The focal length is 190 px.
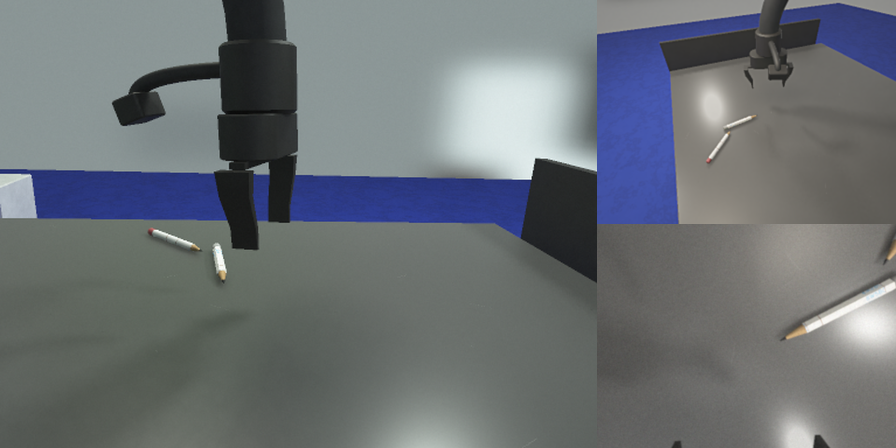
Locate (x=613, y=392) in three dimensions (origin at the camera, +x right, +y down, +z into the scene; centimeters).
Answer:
(-14.4, 6.2, 19.5)

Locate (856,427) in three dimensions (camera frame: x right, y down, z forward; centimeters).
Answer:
(13.4, 11.4, 22.6)

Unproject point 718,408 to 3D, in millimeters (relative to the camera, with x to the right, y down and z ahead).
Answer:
(-32, 84, 208)

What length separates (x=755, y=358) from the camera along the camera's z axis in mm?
191

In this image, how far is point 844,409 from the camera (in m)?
0.216

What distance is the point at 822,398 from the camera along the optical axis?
0.689 feet

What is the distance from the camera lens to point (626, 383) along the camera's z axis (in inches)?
7.58

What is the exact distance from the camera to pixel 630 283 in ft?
0.538

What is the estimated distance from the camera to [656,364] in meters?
0.188

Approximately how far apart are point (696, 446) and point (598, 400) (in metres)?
0.123

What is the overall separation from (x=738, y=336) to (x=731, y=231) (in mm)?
89

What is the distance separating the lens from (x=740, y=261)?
0.164m

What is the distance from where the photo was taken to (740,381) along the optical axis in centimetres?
19.9

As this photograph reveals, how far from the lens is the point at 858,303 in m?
0.169

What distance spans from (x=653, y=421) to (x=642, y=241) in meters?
0.187
